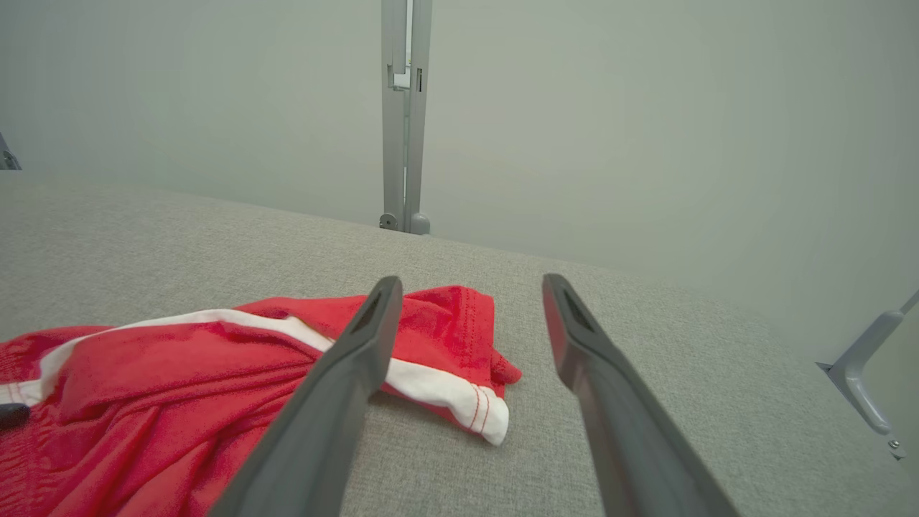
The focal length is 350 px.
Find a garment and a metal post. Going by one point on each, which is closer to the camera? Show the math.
Garment: pixel (179, 380), depth ~ 15.8 cm
Metal post: pixel (405, 115), depth ~ 62.9 cm
Compare the depths: 15.8 < 62.9
Answer: garment
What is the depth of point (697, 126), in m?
0.556
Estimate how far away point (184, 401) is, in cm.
15.8
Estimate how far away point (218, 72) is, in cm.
63.7
